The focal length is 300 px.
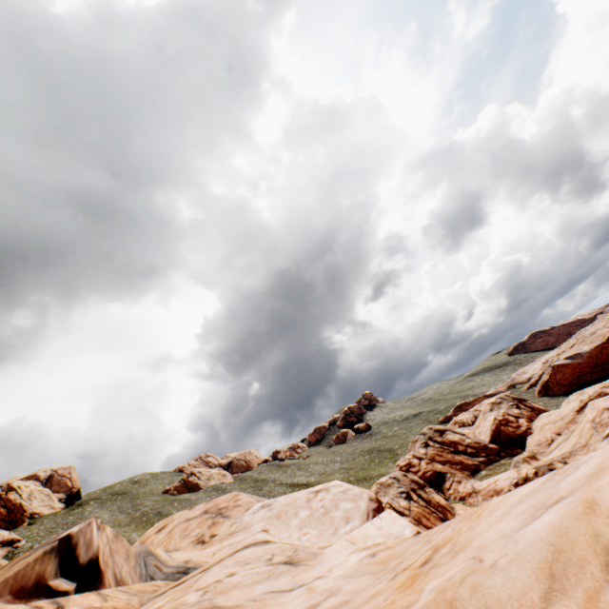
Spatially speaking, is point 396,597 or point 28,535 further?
point 28,535

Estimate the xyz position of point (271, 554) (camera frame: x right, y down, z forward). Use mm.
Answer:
(-800, 6088, 7422)

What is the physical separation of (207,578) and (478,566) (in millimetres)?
6806

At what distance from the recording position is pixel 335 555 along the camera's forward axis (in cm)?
643

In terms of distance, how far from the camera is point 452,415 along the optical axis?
75.3m

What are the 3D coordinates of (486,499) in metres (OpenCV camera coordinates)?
(22.24, 23.75, 37.16)

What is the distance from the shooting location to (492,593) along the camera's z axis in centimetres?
218

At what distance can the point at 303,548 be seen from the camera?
24.2 feet

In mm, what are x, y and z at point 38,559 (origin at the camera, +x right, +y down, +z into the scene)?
(-7295, 6981, 8352)

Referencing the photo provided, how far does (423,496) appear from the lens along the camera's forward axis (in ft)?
124

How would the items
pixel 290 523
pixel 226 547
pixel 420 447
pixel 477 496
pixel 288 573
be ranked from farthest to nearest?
pixel 420 447, pixel 477 496, pixel 290 523, pixel 226 547, pixel 288 573

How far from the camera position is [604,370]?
58469 mm

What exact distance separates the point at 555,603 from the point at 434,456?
55.2 metres

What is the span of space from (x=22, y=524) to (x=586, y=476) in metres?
102

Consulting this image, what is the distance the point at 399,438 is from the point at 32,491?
9053 centimetres

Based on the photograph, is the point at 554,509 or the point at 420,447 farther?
the point at 420,447

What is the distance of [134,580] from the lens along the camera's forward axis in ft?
35.3

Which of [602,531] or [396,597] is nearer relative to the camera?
[602,531]

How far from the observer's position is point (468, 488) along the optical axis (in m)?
40.5

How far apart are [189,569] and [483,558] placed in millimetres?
14935

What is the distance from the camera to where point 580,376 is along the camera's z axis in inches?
2341

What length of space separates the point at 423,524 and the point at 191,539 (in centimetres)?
2694

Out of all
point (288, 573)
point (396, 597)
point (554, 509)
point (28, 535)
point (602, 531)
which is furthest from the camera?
point (28, 535)
